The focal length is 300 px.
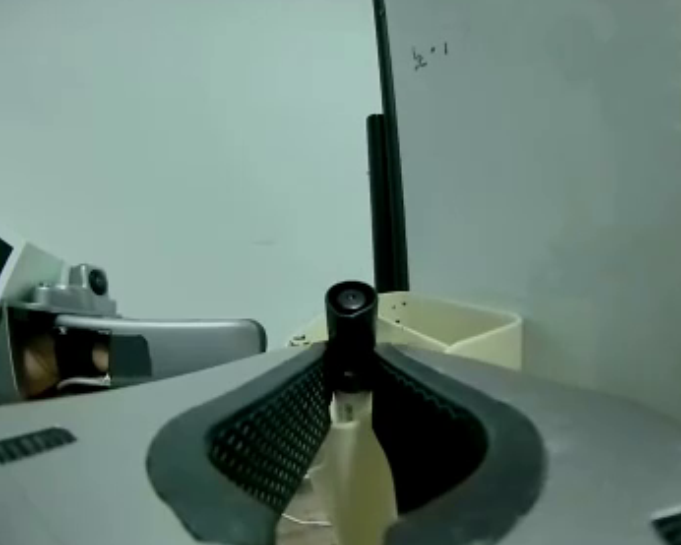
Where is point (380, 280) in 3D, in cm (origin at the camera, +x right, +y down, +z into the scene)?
(3.5, 0.8, 26.5)

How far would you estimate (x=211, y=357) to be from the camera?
14.9 centimetres

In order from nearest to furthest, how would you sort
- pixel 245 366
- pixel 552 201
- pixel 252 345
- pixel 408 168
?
pixel 245 366, pixel 552 201, pixel 252 345, pixel 408 168

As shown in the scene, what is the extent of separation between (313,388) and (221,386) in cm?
3.4

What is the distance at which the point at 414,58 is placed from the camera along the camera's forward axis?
0.200m

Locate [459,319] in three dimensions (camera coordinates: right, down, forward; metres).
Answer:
(0.075, 0.032, 0.186)

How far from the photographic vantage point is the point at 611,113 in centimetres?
8.6

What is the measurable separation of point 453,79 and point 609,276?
155 mm

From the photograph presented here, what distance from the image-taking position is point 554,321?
5.11 inches

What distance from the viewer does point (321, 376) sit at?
108 millimetres

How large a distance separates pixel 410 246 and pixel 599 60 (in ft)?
0.584

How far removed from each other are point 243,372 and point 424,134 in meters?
0.200

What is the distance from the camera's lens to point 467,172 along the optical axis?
0.561 feet

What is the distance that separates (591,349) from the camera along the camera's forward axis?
0.113 meters

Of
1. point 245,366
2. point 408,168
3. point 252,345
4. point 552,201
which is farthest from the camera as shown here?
point 408,168

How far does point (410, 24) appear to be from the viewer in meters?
0.196

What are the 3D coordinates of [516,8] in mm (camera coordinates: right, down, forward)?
(102, -142, 108)

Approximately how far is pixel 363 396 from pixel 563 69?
172 mm

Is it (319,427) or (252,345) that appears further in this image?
(252,345)

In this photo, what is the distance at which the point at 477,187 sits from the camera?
0.543 feet

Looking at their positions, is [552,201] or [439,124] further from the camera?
[439,124]

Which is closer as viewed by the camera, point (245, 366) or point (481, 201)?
point (245, 366)

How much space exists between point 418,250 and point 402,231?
26 mm
